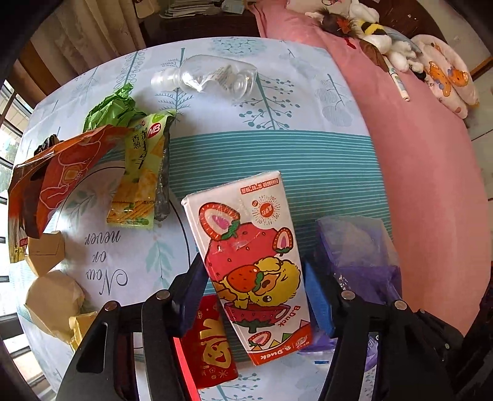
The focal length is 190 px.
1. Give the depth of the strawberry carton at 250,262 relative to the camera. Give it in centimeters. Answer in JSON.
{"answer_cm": 9}
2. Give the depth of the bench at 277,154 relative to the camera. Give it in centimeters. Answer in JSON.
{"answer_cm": 18}
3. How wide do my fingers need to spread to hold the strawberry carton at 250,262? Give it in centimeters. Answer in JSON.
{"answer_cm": 5}
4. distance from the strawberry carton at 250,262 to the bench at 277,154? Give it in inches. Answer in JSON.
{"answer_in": 5}
